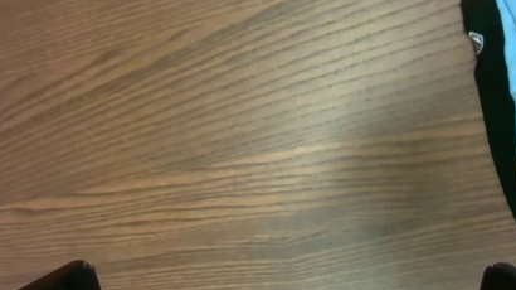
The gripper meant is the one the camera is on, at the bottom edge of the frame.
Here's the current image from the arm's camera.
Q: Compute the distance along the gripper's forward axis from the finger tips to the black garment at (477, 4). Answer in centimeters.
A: 23.2
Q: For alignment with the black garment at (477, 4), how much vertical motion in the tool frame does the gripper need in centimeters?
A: up: 3.5
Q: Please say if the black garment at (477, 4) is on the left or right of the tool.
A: right
